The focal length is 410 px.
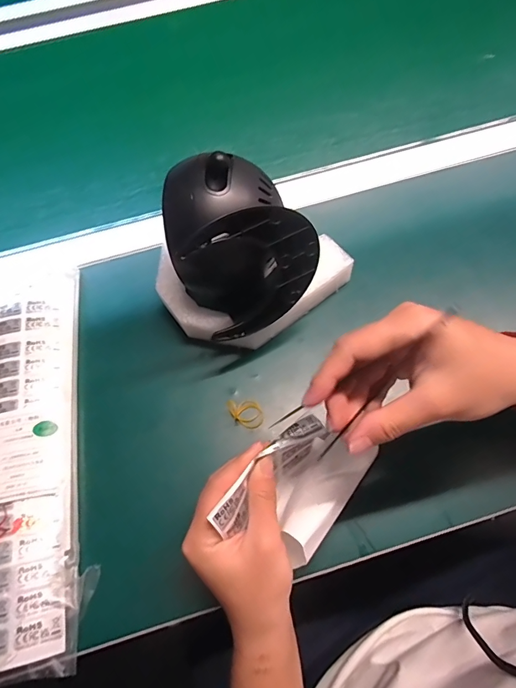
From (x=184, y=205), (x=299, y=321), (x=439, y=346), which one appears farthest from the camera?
(x=299, y=321)

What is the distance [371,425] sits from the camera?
22.8cm

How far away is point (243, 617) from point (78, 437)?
207mm

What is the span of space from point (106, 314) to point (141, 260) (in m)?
0.071

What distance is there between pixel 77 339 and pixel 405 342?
317mm

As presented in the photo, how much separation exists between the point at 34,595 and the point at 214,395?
20.4cm

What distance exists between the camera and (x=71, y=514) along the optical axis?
336 mm

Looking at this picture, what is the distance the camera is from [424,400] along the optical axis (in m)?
0.221

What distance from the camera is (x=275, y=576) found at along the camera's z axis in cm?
26.4

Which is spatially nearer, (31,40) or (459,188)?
(459,188)

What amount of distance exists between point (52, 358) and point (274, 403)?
21.2 centimetres

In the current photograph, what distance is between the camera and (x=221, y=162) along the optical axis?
0.306 metres

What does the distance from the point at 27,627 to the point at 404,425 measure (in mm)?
301

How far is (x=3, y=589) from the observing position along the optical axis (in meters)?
0.298

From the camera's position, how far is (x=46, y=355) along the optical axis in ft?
1.242

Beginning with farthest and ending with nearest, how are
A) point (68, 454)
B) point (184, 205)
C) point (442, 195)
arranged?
1. point (442, 195)
2. point (68, 454)
3. point (184, 205)

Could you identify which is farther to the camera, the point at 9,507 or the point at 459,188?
the point at 459,188

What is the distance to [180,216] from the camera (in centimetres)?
30.6

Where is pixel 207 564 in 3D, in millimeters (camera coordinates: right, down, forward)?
(-32, 142, 261)

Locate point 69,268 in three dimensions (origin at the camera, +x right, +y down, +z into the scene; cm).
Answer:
(-20.3, -8.1, 43.5)

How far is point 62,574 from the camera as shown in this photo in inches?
12.18

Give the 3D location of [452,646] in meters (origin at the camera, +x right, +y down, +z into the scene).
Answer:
(0.163, 0.253, 0.339)

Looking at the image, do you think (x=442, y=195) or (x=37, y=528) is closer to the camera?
(x=37, y=528)
